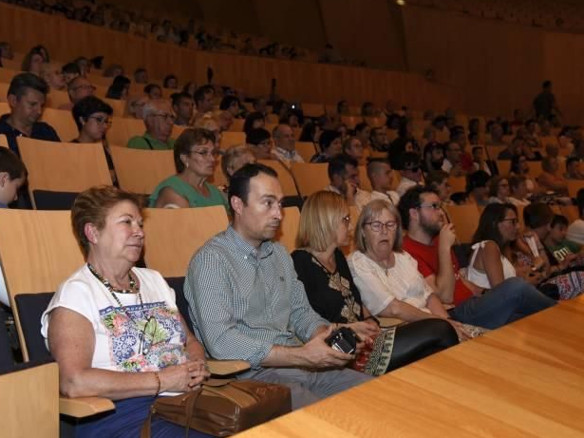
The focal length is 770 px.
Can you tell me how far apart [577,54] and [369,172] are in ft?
25.9

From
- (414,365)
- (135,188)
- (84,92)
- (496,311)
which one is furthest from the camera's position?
(84,92)

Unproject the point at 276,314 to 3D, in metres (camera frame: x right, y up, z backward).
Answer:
(-0.04, -0.27, -2.18)

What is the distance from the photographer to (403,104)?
1075cm

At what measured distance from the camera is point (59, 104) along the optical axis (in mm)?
4686

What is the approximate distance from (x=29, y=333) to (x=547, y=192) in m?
4.71

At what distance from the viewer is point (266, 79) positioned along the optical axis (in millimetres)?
9487

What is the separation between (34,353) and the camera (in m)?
1.81

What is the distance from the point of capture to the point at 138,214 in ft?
6.31

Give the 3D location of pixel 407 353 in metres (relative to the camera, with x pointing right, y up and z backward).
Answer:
(0.33, -0.39, -2.20)

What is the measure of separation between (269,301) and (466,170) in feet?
14.6

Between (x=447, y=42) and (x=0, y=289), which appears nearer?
(x=0, y=289)

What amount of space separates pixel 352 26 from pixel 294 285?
1025 centimetres

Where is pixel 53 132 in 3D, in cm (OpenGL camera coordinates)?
(-110, 40, -359)

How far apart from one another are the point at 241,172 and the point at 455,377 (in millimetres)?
1201

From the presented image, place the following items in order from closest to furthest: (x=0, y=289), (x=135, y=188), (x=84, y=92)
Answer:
(x=0, y=289), (x=135, y=188), (x=84, y=92)

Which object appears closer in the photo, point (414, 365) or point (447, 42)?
point (414, 365)

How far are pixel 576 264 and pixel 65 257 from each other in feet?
8.16

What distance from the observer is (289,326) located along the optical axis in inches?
89.7

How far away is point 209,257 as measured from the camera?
2069mm

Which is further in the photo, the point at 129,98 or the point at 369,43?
the point at 369,43

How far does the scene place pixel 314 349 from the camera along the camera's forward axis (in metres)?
1.98

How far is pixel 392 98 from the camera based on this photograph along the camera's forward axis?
1059cm
